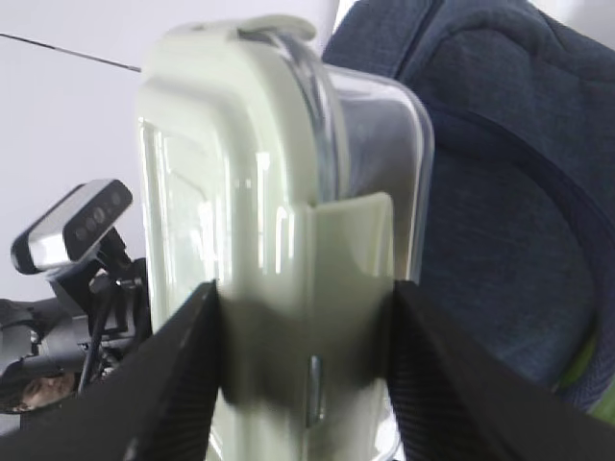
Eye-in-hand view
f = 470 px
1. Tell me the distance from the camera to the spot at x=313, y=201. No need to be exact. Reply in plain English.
Approximately 90 mm.
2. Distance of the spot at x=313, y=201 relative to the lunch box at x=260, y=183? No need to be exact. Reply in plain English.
12 mm
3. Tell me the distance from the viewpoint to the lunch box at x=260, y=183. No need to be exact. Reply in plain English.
Around 95 mm.
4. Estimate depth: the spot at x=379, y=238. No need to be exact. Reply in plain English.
Close to 99 mm.
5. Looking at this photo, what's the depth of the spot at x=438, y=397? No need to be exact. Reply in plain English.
Around 79 mm.
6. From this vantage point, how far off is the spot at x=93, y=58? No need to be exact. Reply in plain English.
Somewhere near 837 mm.
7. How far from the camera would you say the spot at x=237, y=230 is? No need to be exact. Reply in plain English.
That's 99 mm.
